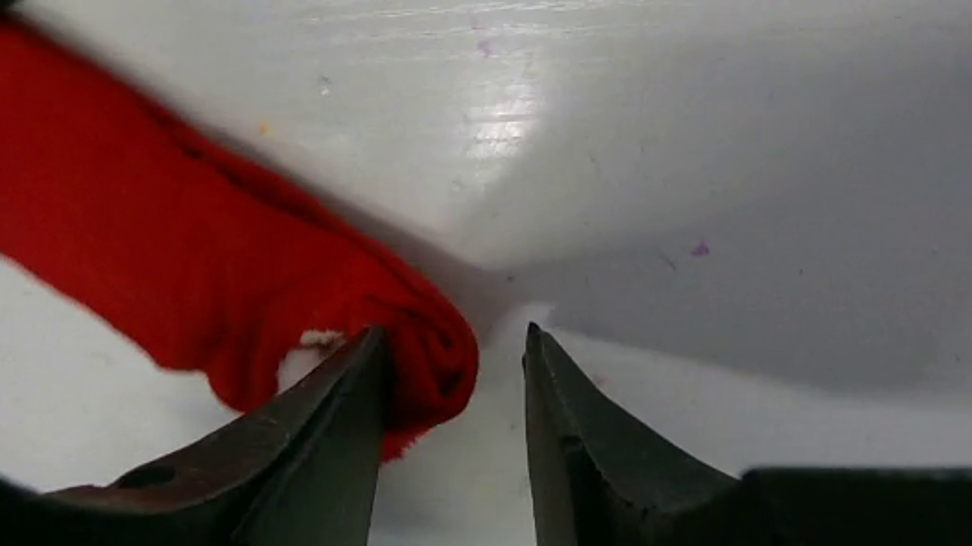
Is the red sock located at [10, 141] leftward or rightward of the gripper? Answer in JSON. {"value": "left"}
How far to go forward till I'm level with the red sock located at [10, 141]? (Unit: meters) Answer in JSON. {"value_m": 0.057}
